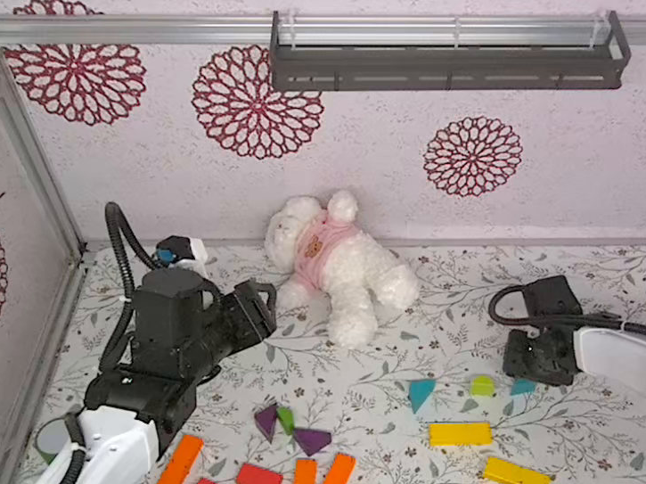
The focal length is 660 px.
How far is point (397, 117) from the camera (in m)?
1.08
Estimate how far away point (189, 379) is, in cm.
63.0
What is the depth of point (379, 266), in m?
1.06
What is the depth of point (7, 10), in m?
0.93
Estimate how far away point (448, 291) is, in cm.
116.3
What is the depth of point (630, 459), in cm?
96.2
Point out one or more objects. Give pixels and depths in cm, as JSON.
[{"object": "left teal triangle block", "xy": [421, 389], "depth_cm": 103.4}, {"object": "white teddy bear pink shirt", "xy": [322, 250], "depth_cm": 111.2}, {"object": "right purple triangle block", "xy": [310, 440], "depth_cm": 96.8}]
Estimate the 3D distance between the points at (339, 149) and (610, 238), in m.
0.55
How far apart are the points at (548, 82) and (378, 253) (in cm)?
36.4
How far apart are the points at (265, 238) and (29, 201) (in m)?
0.41
